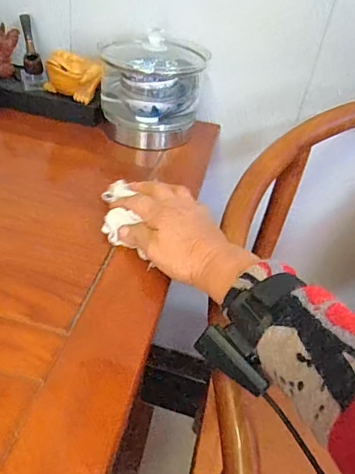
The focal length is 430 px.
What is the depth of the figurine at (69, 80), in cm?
66.2
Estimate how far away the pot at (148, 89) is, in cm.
65.7
